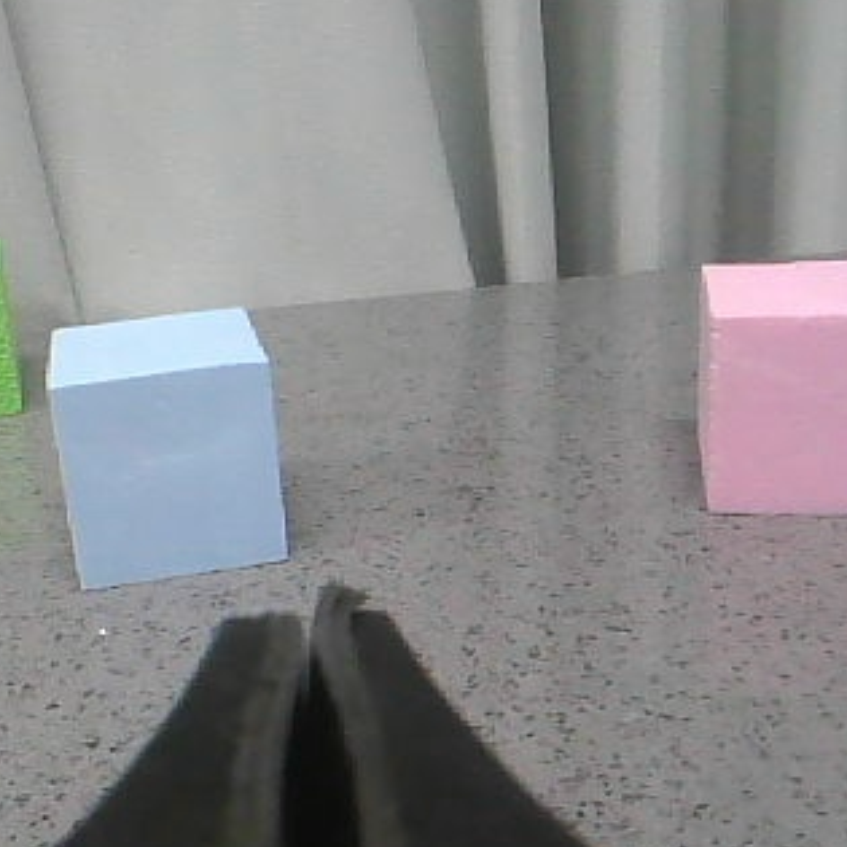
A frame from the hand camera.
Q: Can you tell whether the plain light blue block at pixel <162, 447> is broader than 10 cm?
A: no
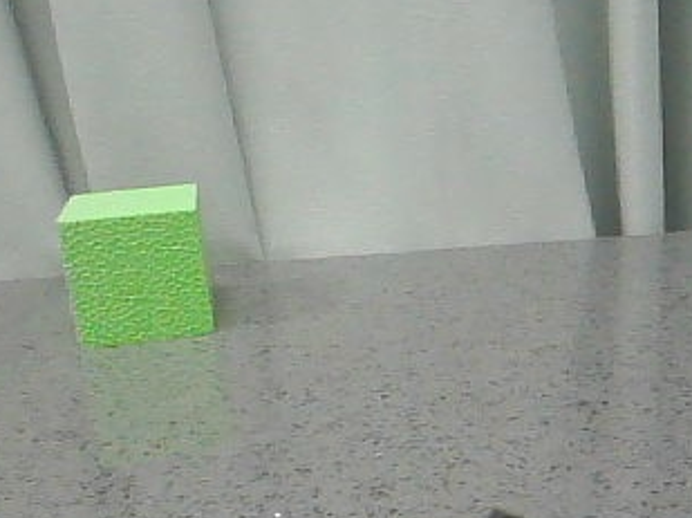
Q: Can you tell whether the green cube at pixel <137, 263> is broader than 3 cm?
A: yes
